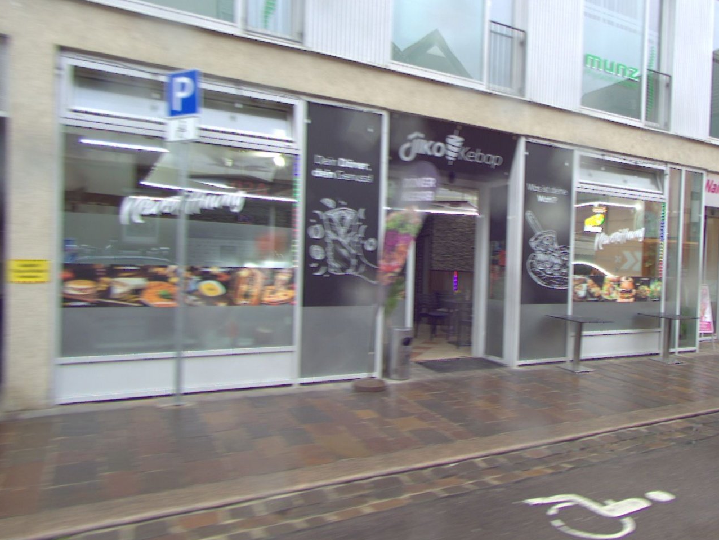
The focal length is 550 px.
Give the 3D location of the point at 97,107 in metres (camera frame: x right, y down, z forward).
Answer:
(-2.43, -1.46, 5.52)

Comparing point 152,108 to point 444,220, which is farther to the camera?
point 444,220

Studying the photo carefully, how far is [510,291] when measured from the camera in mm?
7765

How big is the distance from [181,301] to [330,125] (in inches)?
96.1

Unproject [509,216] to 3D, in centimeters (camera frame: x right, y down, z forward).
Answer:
(216, -73, 774)

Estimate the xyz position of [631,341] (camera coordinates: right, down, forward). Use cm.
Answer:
(454, 115, 880)

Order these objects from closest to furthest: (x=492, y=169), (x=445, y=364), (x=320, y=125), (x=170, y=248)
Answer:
(x=170, y=248) → (x=320, y=125) → (x=445, y=364) → (x=492, y=169)

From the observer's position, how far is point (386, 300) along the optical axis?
286 inches

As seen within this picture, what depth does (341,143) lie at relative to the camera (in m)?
6.53

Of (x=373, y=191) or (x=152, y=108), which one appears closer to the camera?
(x=152, y=108)

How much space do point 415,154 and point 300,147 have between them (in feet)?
4.79

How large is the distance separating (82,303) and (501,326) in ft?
17.1

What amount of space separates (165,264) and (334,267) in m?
1.81

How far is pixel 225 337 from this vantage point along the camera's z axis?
20.1 feet

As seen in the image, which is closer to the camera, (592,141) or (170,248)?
(170,248)

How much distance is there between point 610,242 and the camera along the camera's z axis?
10336 mm

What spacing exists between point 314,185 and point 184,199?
1.42 m

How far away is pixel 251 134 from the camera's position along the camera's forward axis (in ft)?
20.1

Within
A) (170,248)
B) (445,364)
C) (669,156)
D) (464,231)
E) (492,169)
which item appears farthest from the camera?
(464,231)

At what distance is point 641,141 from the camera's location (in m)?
8.60

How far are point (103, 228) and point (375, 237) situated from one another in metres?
2.85

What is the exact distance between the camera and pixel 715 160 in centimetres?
947

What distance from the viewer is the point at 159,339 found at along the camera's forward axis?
5865mm
